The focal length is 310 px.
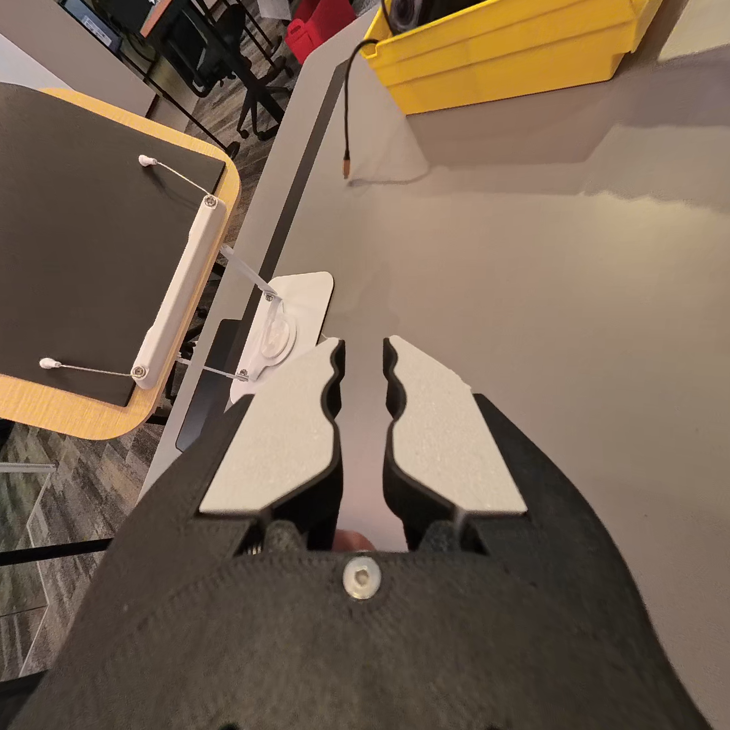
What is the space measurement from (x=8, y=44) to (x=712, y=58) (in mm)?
5348

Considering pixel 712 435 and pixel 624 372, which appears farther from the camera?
pixel 624 372

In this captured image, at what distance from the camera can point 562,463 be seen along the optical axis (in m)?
0.23

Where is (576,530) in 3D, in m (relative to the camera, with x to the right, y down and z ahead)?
(0.041, 0.032, 0.059)

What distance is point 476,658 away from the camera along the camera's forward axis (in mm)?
41

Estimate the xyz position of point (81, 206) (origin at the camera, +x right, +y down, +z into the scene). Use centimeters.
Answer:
(-29.3, -16.4, 31.7)

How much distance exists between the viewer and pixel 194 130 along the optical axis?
12.743ft

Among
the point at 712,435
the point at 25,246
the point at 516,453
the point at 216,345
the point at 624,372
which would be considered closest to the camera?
the point at 516,453

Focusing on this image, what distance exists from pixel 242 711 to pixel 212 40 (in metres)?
2.90

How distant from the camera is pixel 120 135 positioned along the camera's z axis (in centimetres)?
33.2

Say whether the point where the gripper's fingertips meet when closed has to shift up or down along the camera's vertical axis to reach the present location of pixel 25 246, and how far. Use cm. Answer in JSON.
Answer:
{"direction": "up", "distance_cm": 10.8}

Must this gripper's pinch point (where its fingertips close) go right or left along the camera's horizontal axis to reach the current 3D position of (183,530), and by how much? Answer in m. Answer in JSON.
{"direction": "left", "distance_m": 0.036}

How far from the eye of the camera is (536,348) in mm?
269

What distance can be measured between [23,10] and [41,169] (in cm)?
539.6

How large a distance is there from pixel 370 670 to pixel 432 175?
467 millimetres

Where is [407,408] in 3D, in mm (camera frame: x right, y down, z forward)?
(12, 12, 88)

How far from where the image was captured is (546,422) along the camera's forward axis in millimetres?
248

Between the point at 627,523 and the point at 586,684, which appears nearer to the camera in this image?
the point at 586,684

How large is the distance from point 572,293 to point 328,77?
28.15 inches

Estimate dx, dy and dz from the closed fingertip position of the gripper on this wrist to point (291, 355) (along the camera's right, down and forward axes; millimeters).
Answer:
(-108, -3, 305)

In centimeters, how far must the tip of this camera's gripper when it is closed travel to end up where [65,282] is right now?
35.0

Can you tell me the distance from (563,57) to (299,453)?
1.425 feet

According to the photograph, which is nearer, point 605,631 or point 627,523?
point 605,631

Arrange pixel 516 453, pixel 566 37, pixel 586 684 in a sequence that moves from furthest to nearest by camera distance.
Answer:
pixel 566 37 > pixel 516 453 > pixel 586 684

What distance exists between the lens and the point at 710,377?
20.3 cm

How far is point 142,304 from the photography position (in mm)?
314

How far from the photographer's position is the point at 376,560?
0.168ft
